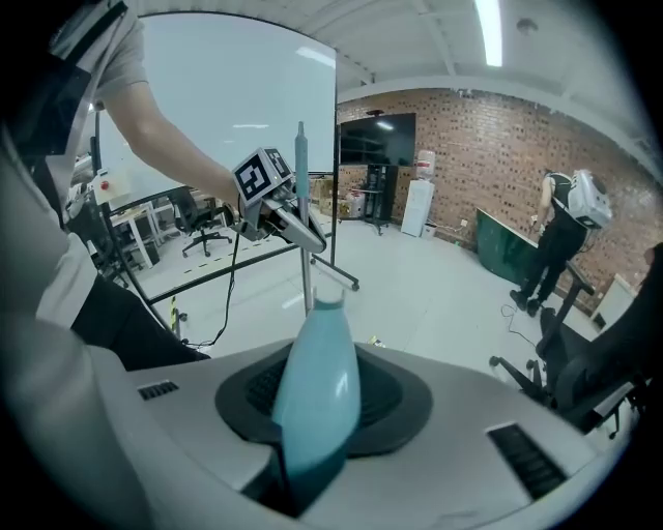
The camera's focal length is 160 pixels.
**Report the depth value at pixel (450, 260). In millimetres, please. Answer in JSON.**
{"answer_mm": 1673}

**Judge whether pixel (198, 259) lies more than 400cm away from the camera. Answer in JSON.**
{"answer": false}

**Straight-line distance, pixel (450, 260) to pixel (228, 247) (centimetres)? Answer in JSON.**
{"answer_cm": 283.9}

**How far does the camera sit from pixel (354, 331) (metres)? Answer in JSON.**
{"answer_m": 0.909}

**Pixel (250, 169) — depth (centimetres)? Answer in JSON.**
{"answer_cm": 19.5}

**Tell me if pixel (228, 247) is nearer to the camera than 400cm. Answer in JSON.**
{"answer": true}

